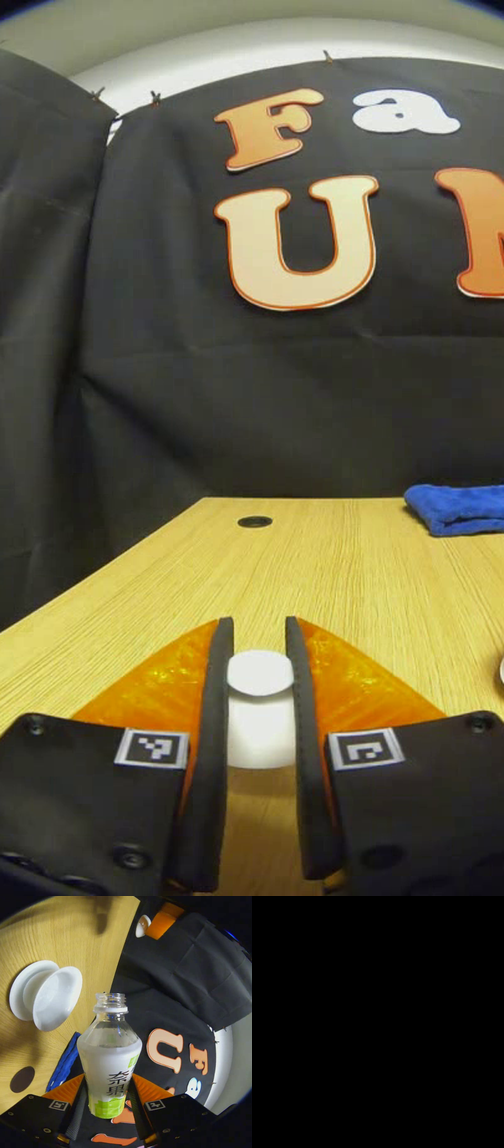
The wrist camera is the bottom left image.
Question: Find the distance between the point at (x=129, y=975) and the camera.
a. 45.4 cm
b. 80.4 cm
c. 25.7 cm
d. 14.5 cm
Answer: b

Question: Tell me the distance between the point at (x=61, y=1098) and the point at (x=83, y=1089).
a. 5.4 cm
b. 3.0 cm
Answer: b

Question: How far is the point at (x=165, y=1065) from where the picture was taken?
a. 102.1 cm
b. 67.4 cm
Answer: b

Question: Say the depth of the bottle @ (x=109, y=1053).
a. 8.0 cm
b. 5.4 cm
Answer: a

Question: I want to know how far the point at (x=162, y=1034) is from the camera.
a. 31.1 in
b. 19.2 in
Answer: a

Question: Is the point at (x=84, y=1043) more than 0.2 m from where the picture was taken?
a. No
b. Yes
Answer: a

